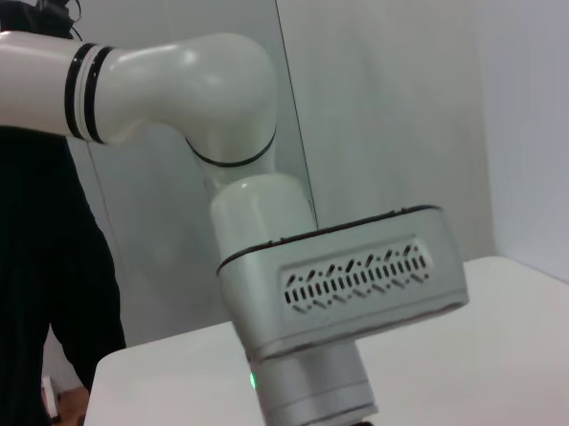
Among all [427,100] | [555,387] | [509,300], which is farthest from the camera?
[427,100]

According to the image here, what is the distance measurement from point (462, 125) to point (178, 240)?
3.740 feet

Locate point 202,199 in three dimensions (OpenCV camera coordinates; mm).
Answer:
(-271, -44, 1919)

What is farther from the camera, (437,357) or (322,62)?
(322,62)

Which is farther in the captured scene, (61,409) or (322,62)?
(61,409)

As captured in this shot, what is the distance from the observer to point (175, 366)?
673 mm

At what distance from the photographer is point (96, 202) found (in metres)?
1.86

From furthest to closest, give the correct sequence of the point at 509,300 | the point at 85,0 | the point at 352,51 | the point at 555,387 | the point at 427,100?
the point at 85,0 → the point at 352,51 → the point at 427,100 → the point at 509,300 → the point at 555,387

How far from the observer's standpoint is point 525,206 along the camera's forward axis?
30.05 inches

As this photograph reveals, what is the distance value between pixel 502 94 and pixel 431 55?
361 mm

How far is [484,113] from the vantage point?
808mm

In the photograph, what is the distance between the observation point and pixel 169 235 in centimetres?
192.4

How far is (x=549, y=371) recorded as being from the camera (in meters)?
0.55

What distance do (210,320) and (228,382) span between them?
56.23 inches

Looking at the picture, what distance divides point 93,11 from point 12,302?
933 mm

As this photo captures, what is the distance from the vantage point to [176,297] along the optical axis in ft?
6.49

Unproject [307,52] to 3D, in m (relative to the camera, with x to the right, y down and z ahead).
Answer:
(0.069, -0.471, 1.704)

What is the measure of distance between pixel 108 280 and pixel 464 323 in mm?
946

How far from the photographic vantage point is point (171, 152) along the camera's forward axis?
1.86 metres

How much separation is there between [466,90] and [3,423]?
3.862 ft

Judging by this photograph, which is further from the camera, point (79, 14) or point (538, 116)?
point (79, 14)

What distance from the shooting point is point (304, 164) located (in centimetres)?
195.6

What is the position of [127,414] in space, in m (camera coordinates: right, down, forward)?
(-0.159, 0.204, 0.593)
